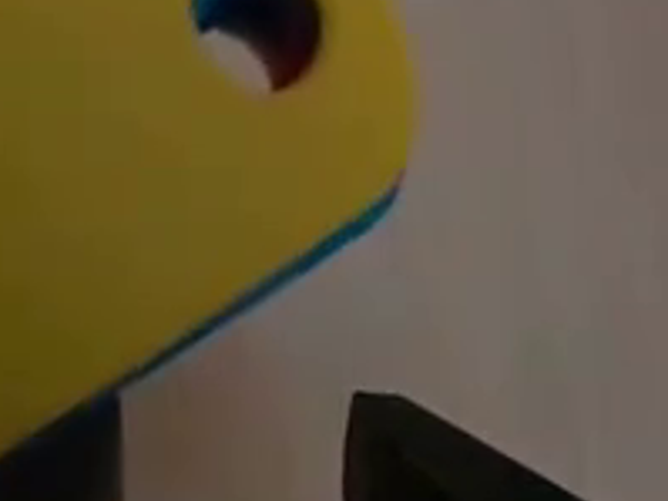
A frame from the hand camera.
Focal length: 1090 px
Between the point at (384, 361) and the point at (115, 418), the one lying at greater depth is the point at (384, 361).
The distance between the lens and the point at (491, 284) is 13.6 cm.
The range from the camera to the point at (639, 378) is 14.2 cm.
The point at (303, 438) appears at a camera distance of 12.7 cm.
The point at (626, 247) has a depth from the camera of 14.2 cm.
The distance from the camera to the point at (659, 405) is 14.3 cm.
